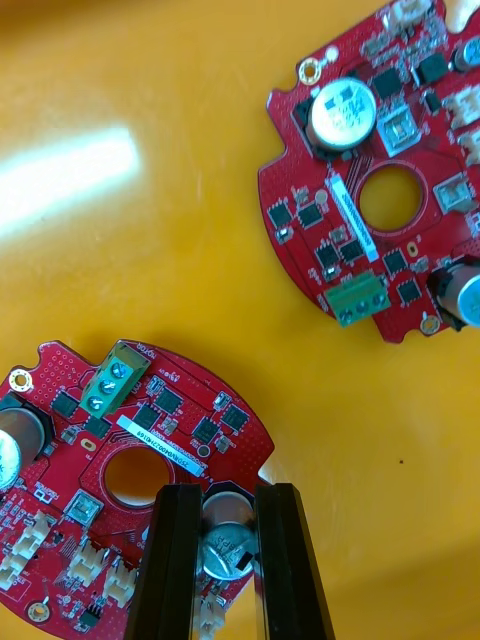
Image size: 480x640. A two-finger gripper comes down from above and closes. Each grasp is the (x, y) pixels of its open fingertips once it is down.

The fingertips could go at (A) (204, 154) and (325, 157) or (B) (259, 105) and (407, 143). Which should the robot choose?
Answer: B

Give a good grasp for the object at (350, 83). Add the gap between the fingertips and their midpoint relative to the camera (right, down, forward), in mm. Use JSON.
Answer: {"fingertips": [[289, 65], [377, 178]], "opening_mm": 38, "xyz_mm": [28, -51, 106]}

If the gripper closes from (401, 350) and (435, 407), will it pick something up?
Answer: No

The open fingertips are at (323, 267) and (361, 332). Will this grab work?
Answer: Yes

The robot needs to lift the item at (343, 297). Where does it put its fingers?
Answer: [[332, 250], [370, 337]]

